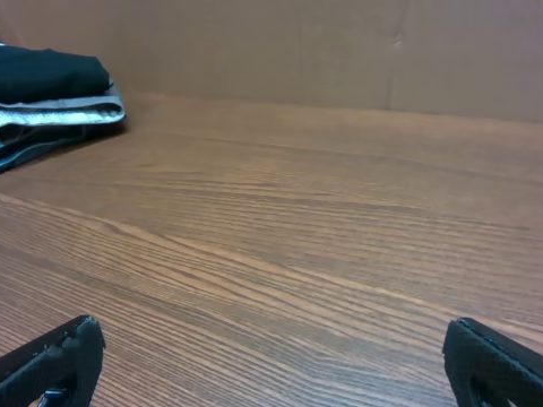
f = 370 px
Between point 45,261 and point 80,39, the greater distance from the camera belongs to point 80,39.
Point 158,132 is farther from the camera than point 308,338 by 327mm.
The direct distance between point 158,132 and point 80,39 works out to 353mm.
